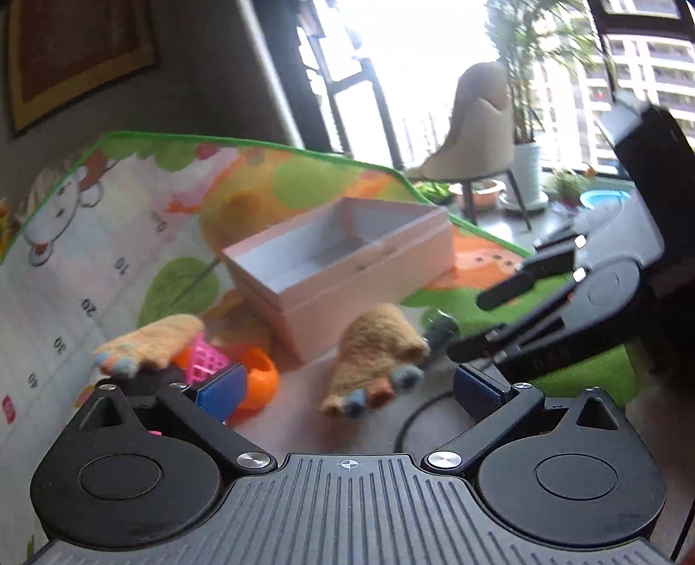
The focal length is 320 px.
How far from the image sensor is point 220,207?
490 mm

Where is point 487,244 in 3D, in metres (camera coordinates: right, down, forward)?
(0.164, -0.050, 0.359)

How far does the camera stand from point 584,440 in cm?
5.3

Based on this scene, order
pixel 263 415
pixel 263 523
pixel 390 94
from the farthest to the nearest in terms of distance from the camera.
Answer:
pixel 390 94 → pixel 263 415 → pixel 263 523

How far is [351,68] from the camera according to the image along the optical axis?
257.9cm

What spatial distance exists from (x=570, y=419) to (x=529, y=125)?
6.375ft

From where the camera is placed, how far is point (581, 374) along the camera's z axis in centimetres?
16.4

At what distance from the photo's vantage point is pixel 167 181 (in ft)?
1.603

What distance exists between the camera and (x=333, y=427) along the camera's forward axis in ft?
0.654

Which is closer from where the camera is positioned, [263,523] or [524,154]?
[263,523]

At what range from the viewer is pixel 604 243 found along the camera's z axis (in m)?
0.140

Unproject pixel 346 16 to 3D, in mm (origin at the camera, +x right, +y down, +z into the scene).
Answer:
(-16, -2423, 2179)

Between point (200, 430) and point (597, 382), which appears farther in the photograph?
point (597, 382)

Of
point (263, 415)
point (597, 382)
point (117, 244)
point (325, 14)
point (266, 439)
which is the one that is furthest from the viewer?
point (325, 14)

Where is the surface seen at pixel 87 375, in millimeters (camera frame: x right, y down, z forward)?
(-392, 133, 360)

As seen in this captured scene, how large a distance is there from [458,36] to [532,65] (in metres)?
0.850

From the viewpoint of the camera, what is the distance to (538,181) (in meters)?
1.603

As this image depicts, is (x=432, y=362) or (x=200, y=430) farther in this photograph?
(x=432, y=362)

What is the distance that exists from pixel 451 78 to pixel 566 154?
108.7cm

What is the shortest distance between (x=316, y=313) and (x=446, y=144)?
1.235 meters

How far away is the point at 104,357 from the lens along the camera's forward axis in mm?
188

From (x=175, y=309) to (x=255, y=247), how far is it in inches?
6.56

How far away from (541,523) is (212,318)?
1.335 feet
